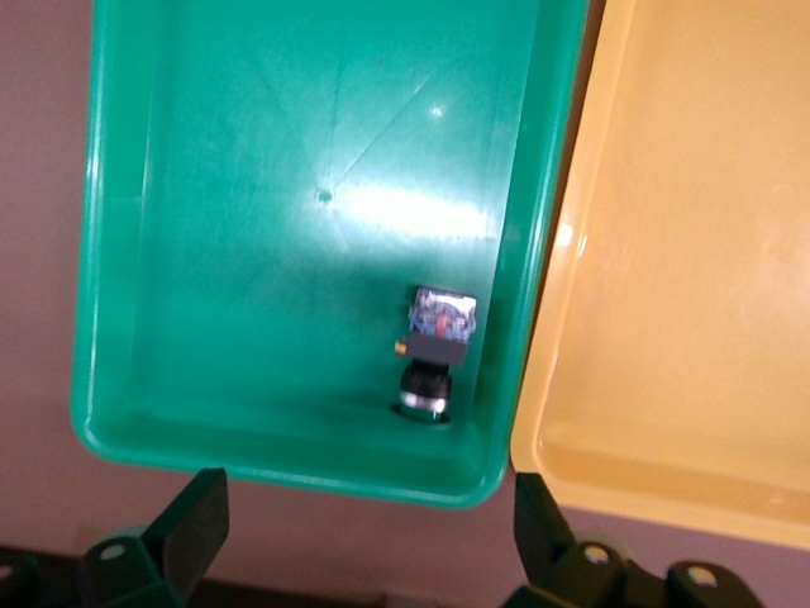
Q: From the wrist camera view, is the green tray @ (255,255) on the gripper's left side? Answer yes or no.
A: yes
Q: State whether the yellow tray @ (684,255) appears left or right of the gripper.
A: right
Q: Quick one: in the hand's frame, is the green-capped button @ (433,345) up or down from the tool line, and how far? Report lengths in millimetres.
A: 26 mm up
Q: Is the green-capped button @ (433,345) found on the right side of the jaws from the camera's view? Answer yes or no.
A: yes
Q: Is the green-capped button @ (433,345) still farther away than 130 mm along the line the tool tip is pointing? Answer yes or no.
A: no
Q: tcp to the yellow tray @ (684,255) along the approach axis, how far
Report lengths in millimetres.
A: 132 mm
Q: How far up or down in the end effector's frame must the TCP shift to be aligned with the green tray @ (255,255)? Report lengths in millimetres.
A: 75 mm up
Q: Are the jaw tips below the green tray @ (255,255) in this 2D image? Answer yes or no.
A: yes
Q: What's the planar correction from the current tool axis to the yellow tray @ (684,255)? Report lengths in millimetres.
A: 175 mm right, then 75 mm up
